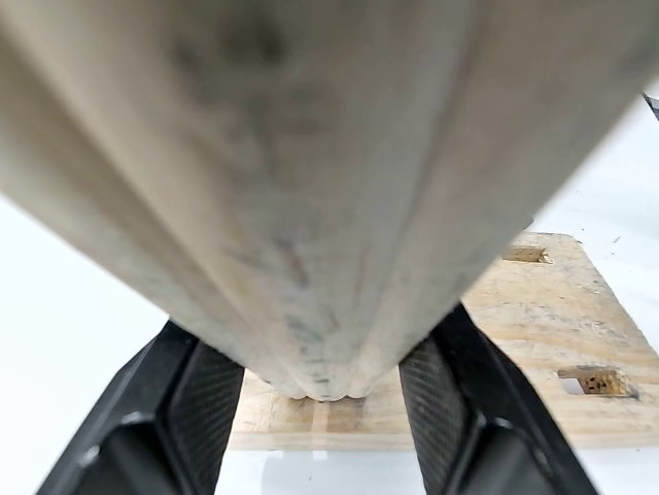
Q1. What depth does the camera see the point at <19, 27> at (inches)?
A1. 0.9 in.

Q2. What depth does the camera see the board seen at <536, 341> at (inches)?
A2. 5.5 in.

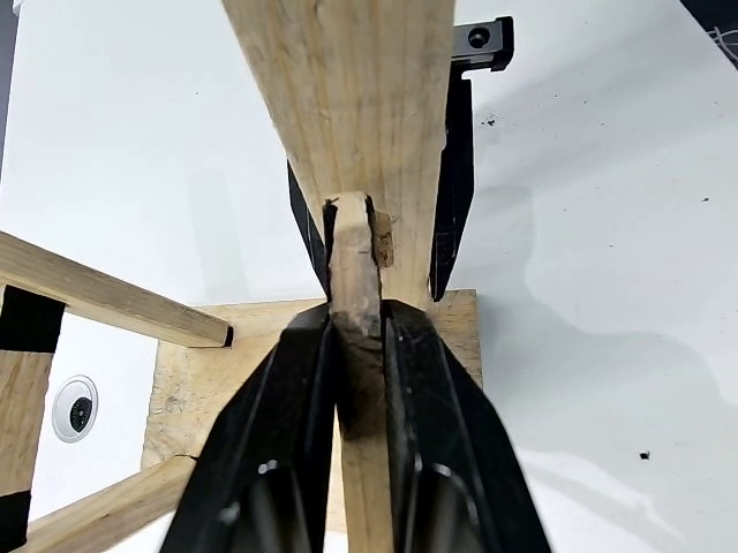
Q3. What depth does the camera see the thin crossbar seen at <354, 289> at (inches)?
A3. 3.3 in.

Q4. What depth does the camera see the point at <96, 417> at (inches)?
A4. 11.1 in.

